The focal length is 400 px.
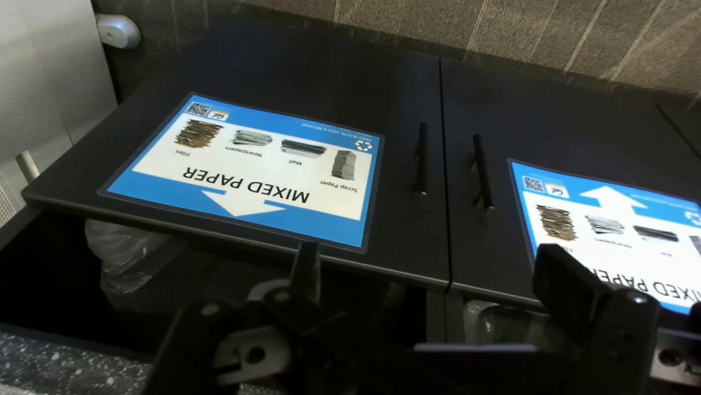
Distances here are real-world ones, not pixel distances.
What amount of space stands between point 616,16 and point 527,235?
1.975 ft

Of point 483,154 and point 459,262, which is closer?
point 459,262

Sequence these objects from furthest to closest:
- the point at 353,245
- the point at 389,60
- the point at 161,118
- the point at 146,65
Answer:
the point at 146,65
the point at 389,60
the point at 161,118
the point at 353,245

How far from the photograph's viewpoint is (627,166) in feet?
2.183

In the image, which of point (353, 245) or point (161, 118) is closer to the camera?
point (353, 245)

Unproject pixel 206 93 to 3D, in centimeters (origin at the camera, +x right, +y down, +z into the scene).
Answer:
(-21.7, -15.7, 60.9)

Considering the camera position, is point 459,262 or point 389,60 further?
point 389,60

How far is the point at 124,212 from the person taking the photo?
0.424 metres

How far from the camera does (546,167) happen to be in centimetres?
62.1

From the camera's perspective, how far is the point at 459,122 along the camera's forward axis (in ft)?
2.217

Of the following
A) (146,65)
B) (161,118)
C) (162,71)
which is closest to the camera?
(161,118)

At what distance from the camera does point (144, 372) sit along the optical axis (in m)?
0.297

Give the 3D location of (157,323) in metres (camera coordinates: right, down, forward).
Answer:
(-0.281, 0.183, 0.587)

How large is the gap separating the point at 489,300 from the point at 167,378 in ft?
1.309

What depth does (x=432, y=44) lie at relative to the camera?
0.911 metres

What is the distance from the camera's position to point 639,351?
0.086 meters

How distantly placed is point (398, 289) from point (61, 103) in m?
0.955

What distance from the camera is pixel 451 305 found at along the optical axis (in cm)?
42.7

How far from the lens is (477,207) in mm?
518

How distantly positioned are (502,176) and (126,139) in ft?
1.658

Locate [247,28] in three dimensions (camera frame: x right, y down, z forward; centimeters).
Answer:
(-20.7, -34.1, 81.3)

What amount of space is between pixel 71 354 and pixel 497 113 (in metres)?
0.686

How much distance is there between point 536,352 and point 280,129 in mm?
515
